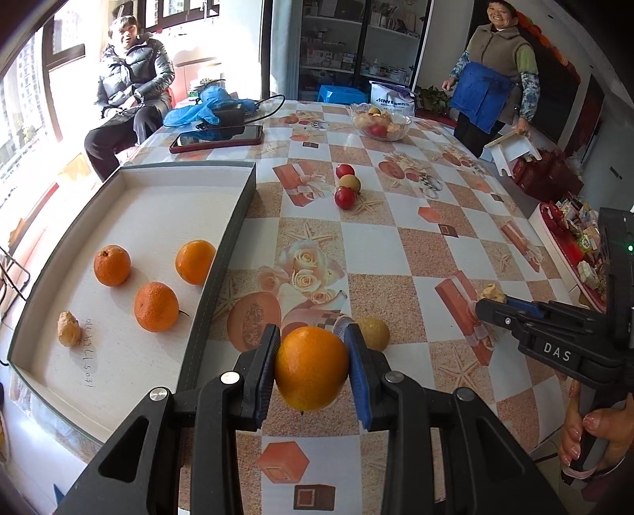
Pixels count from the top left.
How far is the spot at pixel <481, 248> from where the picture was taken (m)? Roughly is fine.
about 0.25 metres
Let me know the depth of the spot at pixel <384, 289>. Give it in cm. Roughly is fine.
about 20 centimetres
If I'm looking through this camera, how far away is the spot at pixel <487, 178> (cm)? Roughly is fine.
about 38 centimetres
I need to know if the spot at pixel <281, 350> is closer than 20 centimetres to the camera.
yes
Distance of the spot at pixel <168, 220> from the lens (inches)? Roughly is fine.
about 9 inches
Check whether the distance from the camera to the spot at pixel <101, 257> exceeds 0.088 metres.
yes
